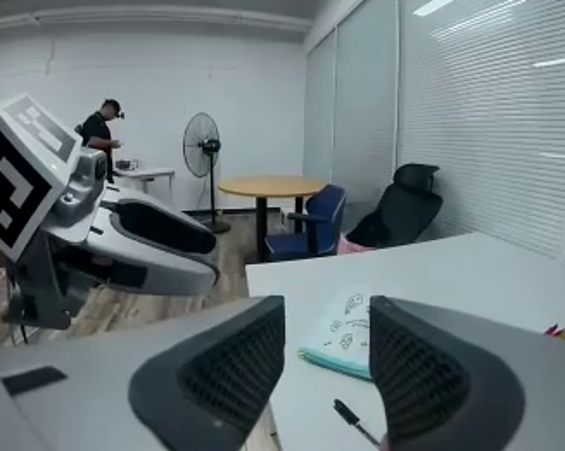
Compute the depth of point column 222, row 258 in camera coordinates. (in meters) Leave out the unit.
2.56
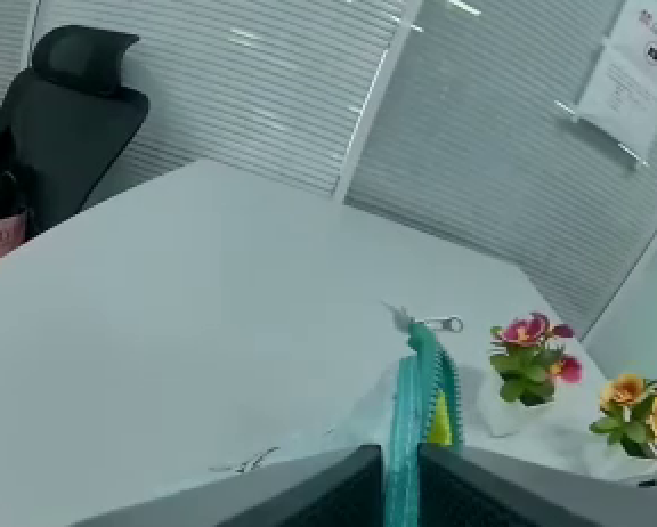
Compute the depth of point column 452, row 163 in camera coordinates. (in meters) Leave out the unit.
0.91
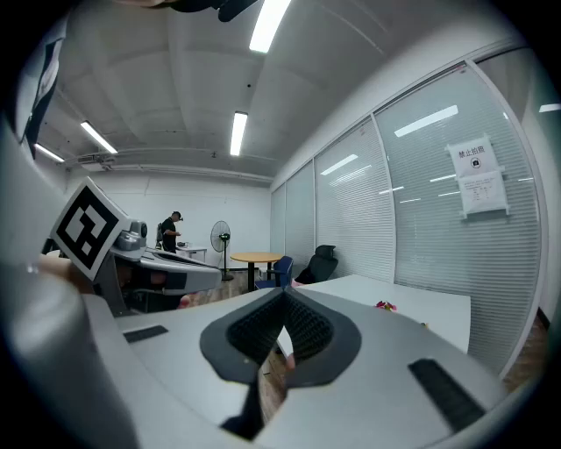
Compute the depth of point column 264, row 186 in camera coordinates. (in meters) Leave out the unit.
3.97
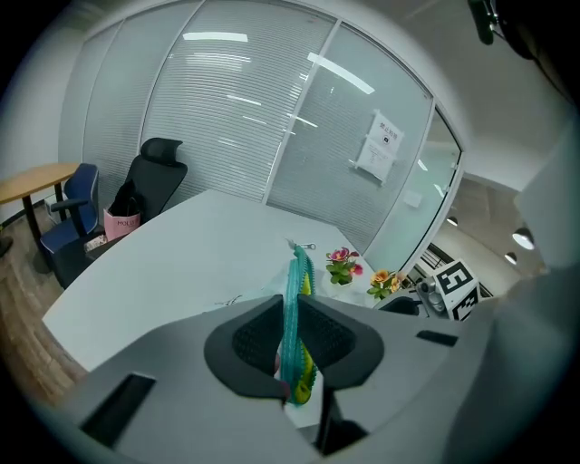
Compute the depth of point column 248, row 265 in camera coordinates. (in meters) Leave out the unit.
0.39
